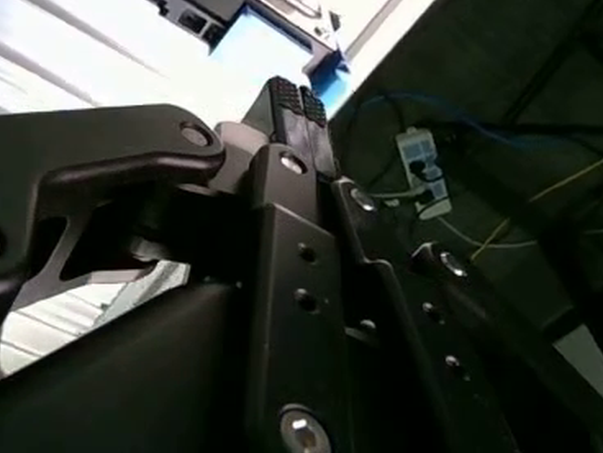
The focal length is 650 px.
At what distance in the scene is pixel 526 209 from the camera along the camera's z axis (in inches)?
60.01

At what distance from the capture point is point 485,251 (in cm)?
161.5

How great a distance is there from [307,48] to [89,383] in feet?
0.50

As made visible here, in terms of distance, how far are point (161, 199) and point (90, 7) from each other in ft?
0.91

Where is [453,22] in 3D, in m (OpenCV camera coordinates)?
(0.289, -0.390, 1.232)

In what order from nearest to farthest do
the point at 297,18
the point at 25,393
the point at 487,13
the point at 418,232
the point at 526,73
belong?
the point at 25,393, the point at 297,18, the point at 487,13, the point at 526,73, the point at 418,232

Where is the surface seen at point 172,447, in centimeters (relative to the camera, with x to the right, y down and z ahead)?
(-1.3, 2.2, 6.7)

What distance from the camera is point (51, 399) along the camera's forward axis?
6.3 centimetres

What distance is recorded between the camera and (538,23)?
124.5 cm

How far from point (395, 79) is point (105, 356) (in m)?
1.29

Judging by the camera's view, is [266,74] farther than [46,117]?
Yes

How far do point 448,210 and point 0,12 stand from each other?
1279 millimetres

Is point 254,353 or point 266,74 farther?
point 266,74

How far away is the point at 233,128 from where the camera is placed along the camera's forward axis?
136 mm

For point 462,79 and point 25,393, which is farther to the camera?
point 462,79

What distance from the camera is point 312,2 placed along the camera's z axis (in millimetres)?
216

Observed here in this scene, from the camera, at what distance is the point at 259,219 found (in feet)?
0.33

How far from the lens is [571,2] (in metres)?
1.22

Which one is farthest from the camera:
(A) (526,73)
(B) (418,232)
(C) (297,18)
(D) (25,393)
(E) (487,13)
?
(B) (418,232)

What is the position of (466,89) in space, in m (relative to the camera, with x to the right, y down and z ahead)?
(0.333, -0.279, 1.326)

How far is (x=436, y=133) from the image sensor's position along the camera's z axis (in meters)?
1.39

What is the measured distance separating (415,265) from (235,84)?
0.914 feet
